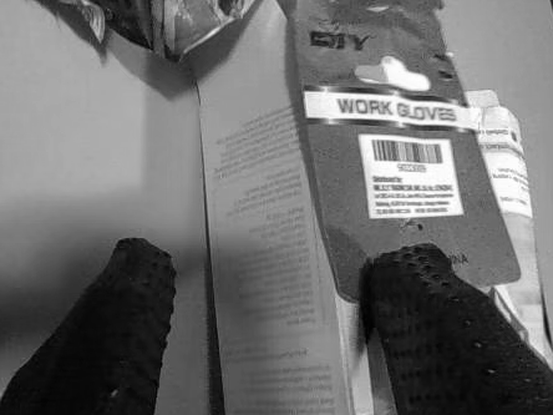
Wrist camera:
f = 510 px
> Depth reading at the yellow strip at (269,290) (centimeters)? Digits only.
11.4
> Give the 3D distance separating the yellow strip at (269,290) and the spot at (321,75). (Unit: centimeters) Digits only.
5.0
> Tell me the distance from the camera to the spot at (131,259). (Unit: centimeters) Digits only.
9.0
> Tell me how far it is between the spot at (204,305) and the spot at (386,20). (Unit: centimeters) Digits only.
8.7
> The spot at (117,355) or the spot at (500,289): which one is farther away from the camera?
spot at (500,289)
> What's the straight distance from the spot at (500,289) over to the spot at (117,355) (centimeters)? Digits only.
9.1
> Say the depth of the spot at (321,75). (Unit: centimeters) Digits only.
11.7
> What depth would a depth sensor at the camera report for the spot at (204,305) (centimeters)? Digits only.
13.1
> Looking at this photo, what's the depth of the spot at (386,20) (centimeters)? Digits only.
13.4
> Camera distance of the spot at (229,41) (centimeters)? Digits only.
13.4
